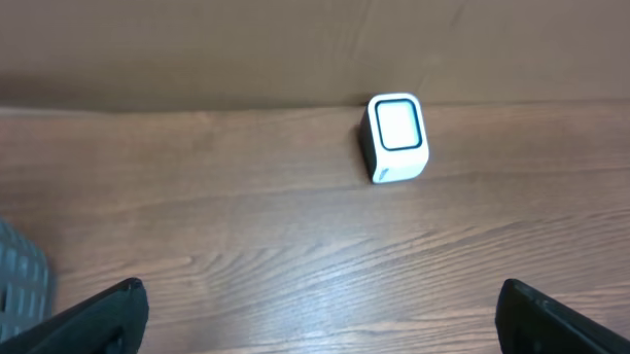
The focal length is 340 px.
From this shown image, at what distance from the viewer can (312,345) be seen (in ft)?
1.417

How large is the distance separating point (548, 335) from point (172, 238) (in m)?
0.477

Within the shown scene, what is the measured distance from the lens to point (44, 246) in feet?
1.455

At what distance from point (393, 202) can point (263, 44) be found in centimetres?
31.9

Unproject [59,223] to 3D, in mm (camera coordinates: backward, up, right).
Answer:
(-460, -65, -355)

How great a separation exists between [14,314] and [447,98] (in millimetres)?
711

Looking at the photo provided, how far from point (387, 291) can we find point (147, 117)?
1.556 ft

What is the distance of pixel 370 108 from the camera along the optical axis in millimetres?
523

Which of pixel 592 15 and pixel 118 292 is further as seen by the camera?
pixel 592 15

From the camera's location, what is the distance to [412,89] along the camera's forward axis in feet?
2.053

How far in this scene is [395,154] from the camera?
20.41 inches

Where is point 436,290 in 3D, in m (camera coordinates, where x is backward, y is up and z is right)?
(-0.489, -0.168, 0.180)

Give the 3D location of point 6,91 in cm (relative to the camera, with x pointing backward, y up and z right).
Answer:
(-52.5, 13.6, -48.7)

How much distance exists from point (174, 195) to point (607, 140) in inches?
33.56

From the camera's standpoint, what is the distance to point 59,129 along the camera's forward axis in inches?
20.80

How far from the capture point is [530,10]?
50.4cm

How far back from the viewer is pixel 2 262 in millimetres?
314

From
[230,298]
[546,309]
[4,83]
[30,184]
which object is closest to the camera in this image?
[546,309]

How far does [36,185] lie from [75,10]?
0.825 feet

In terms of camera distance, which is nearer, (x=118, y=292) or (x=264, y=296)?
(x=118, y=292)

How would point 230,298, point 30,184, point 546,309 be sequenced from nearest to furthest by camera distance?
point 546,309, point 230,298, point 30,184

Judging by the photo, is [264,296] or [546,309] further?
[264,296]

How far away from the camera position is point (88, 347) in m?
0.069
